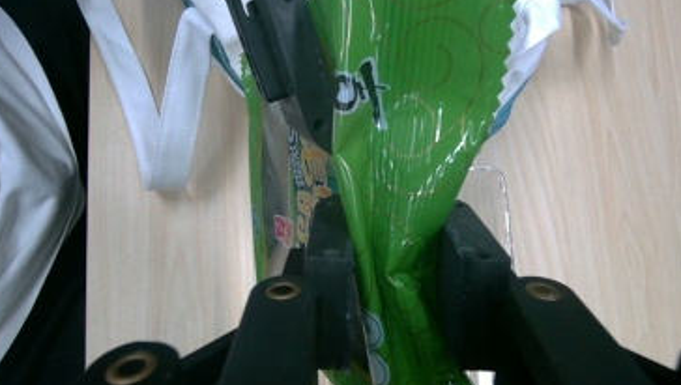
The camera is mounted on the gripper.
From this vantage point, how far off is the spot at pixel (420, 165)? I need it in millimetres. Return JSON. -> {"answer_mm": 83}
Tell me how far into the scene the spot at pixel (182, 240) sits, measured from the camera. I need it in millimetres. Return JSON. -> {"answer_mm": 304}
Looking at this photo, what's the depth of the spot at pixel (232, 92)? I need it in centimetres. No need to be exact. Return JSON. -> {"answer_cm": 33}
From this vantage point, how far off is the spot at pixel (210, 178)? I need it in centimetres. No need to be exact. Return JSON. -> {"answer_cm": 31}
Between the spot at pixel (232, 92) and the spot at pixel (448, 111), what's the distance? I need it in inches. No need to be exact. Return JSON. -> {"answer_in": 11}
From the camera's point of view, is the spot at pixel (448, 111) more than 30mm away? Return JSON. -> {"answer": true}
